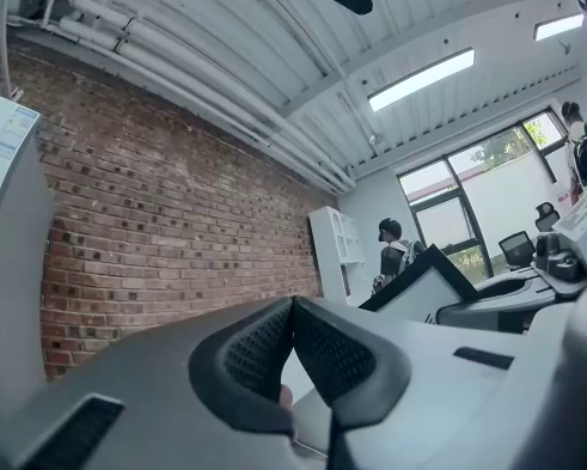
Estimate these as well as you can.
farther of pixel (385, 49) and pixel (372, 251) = pixel (372, 251)
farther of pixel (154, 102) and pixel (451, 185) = pixel (451, 185)
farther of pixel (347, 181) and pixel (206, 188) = pixel (347, 181)
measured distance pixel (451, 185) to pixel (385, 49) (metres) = 2.6
